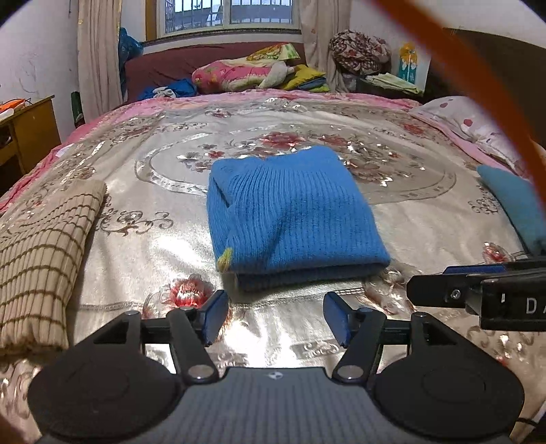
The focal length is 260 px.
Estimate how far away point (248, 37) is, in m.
1.686
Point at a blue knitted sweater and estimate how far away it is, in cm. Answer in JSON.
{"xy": [289, 219], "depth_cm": 23.8}
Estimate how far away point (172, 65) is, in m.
1.649
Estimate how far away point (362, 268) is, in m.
0.244
